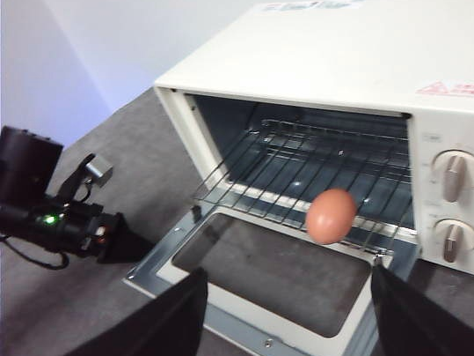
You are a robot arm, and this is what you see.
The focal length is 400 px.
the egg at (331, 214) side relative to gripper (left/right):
right
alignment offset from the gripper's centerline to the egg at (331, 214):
0.04 m to the right / 0.09 m down
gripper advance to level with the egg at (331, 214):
0.24 m
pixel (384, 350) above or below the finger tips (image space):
below
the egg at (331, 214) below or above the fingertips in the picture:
above
